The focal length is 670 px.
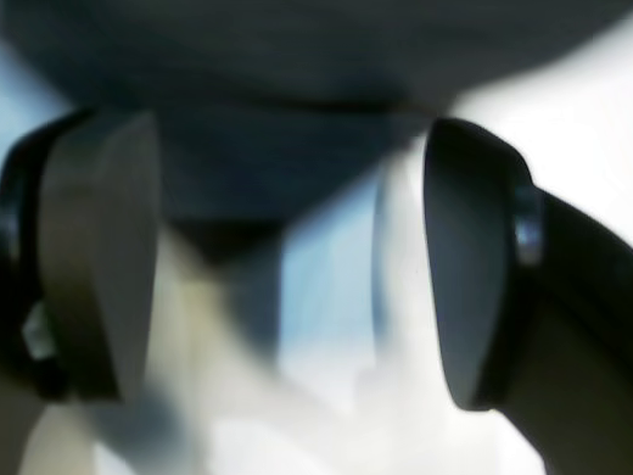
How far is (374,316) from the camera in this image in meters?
0.14

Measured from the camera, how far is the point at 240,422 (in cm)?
13.8

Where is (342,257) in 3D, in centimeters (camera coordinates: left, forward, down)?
(-0.5, 13.2, 0.4)

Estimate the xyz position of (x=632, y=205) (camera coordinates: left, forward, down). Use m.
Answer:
(-0.063, 0.137, -0.007)

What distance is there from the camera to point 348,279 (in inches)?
5.26

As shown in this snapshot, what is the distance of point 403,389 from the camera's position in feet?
0.46

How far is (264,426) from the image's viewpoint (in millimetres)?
139

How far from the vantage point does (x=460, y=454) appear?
145mm

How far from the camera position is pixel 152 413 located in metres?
0.14

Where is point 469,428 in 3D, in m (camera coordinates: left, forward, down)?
(-0.032, 0.144, 0.040)

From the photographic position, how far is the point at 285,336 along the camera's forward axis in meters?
0.14

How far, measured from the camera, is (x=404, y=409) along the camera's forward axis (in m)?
0.14

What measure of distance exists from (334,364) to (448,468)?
0.114ft
